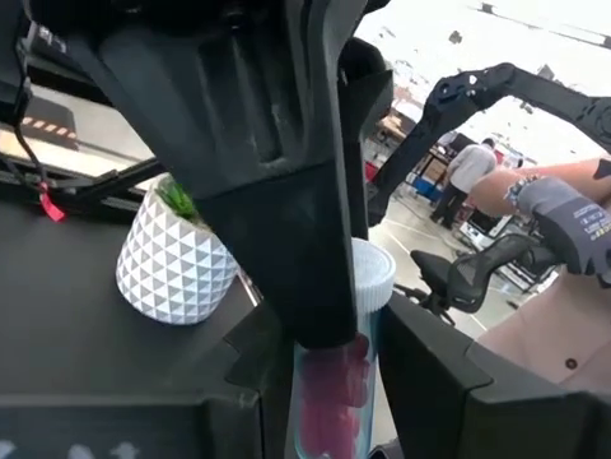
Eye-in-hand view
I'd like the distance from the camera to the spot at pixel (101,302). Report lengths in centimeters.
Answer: Roughly 42.7 centimeters
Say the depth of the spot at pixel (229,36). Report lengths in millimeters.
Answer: Roughly 71 millimeters
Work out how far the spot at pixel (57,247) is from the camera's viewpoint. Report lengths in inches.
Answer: Roughly 18.1 inches
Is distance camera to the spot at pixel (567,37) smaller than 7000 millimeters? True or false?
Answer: True
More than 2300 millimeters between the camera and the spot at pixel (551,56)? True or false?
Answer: True
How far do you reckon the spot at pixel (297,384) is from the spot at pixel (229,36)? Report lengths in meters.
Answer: Roughly 0.073 meters
